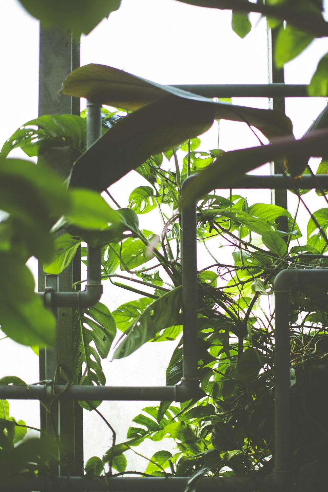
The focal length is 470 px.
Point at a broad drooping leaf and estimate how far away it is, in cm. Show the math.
Position in the image: (150, 121)
Edges: (66, 93), (282, 113)
Apparent span = √((282 − 66)² + (113 − 93)²) = 217 px
Physical span ≈ 49.4 cm
Distance = focal length × physical span / apparent span = 470 × 49.4 / 217 = 107.0 cm
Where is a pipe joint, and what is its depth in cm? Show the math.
Position in the image: (188, 390)
Edges: (174, 393), (200, 387)
Apparent span = √((200 − 174)² + (393 − 387)²) = 27 px
Physical span ≈ 7.4 cm
Distance = focal length × physical span / apparent span = 470 × 7.4 / 27 = 128.8 cm
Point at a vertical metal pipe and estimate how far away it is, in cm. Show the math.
Position in the image: (190, 289)
Edges: (188, 178), (191, 379)
Apparent span = √((191 − 188)² + (379 − 178)²) = 201 px
Physical span ≈ 56.1 cm
Distance = focal length × physical span / apparent span = 470 × 56.1 / 201 = 131.2 cm
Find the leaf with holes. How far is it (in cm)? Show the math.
Position in the image: (85, 348)
Edges: (84, 407), (98, 302)
Apparent span = √((98 − 84)² + (407 − 302)²) = 106 px
Physical span ≈ 35.4 cm
Distance = focal length × physical span / apparent span = 470 × 35.4 / 106 = 157.0 cm
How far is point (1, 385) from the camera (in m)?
1.361
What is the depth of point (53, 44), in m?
1.766
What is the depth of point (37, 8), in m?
0.526
